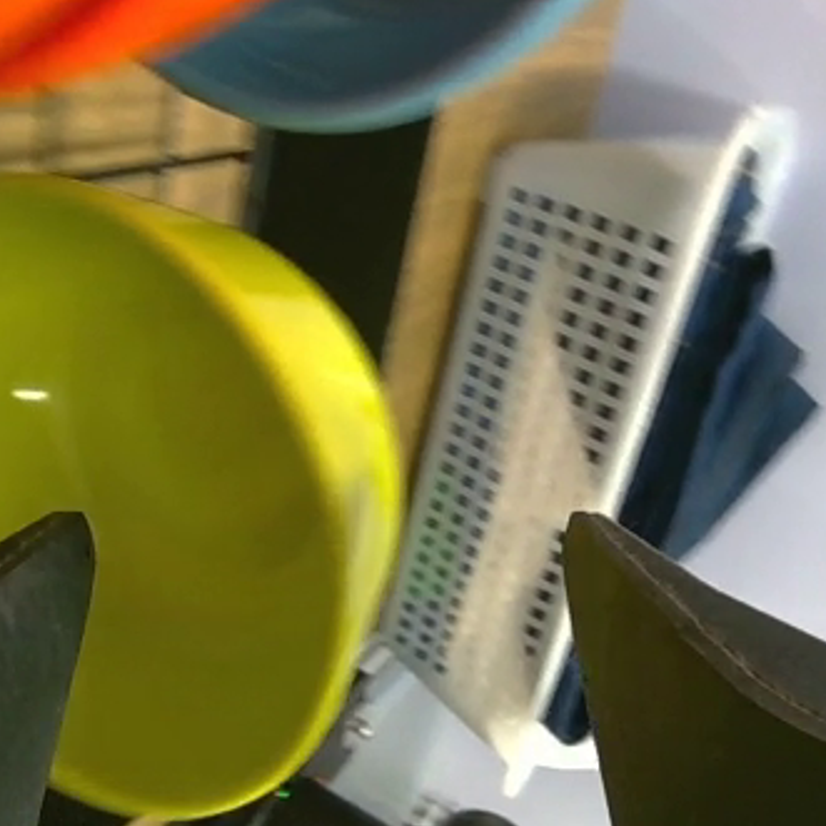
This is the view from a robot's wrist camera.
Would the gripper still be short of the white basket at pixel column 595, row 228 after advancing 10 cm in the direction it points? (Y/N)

Y.

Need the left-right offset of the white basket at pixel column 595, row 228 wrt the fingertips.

Right: 10.1 cm.

